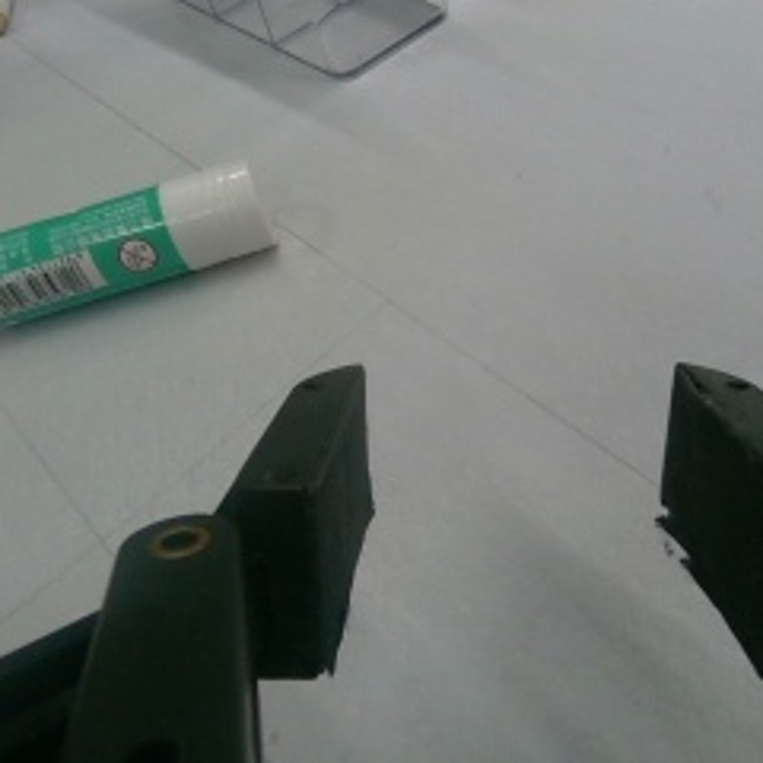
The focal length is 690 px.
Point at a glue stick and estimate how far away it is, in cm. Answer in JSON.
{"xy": [189, 224], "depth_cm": 18.8}
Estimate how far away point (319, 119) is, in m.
0.243
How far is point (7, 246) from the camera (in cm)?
18.4
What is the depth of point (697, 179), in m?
0.205
